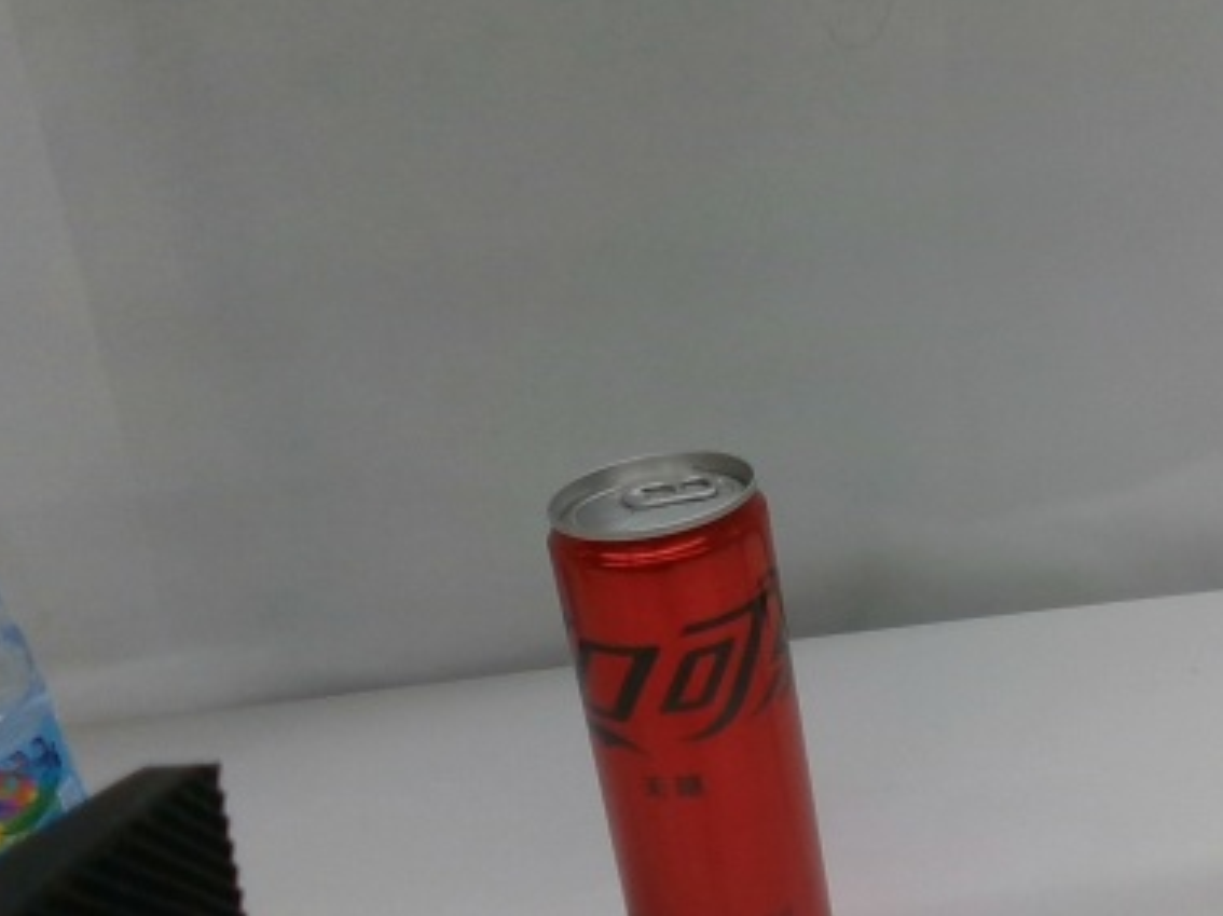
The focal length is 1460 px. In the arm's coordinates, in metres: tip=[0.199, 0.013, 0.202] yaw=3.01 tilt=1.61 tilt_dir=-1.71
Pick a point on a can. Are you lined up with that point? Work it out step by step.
Can: pixel (697, 729)
Spot straight below the gripper: below the image
Offset right in the image ≈ -0.041 m
Offset up in the image ≈ 0.219 m
Image right, in the arm's axes = (cos(yaw), sin(yaw)) = (cos(3.01), sin(3.01)) = (-0.991, 0.131)
Image up, in the arm's axes = (-sin(yaw), cos(yaw)) = (-0.131, -0.991)
Move = offset right · image right + offset up · image up = -0.041 · (-0.991, 0.131) + 0.219 · (-0.131, -0.991) = (0.012, -0.222) m
Target = tip + move = (0.199, 0.013) + (0.012, -0.222) = (0.211, -0.209) m
Length of the move = √(0.012² + (-0.222)²) = 0.222 m
Lined up (within 0.02 m)? 0.222 ≥ 0.02, so no
